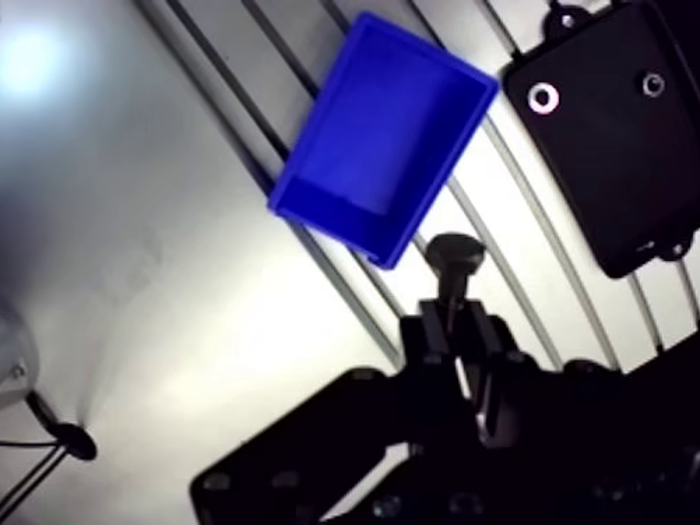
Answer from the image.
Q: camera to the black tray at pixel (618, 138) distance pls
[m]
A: Roughly 0.393 m.
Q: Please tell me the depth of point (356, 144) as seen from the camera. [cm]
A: Roughly 42.1 cm.
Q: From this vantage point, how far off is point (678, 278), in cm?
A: Roughly 43.6 cm.
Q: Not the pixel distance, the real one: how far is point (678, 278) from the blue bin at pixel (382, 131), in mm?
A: Roughly 307 mm.
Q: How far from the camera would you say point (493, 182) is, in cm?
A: Roughly 42.4 cm.
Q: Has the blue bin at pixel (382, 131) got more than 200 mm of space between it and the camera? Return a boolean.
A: True
